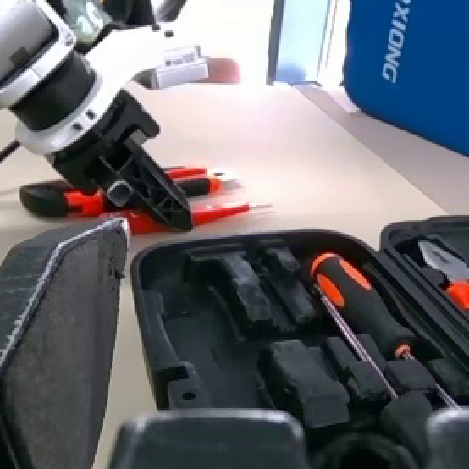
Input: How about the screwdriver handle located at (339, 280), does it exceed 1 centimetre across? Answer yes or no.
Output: yes
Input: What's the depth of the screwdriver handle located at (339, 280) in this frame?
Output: 36.1 centimetres
